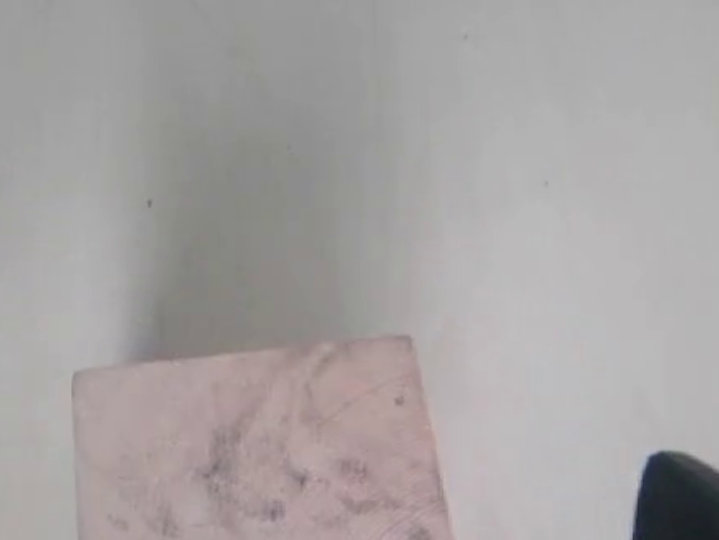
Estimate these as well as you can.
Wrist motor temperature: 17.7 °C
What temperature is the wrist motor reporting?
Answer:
17.7 °C
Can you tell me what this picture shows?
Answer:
A pale pink block with dark smudges sits on a plain whitish surface, with part of a dark rounded object at the lower right edge.
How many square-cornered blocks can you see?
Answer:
Just one
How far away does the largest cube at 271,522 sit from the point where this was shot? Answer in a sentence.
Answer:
Measured from the camera, the largest cube at 271,522 is 17.2 centimetres away.
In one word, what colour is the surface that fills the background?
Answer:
White
